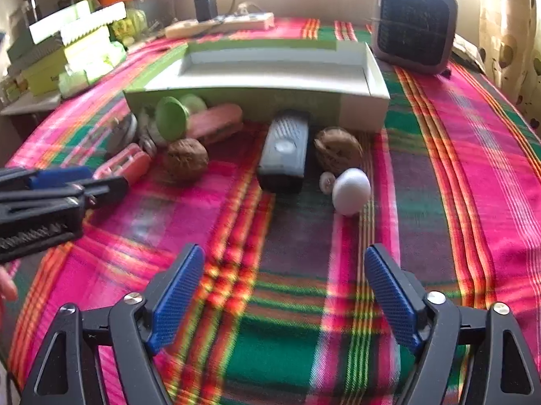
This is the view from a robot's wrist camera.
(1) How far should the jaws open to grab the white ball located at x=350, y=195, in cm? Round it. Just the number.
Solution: 2
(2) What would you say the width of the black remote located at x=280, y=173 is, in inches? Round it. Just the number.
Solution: 1
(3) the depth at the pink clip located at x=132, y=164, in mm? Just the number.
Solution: 160
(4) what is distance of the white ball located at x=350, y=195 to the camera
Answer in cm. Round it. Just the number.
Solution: 13
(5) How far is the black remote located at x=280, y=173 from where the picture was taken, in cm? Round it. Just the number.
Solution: 14
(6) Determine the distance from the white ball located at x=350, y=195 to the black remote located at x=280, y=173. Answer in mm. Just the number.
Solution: 40
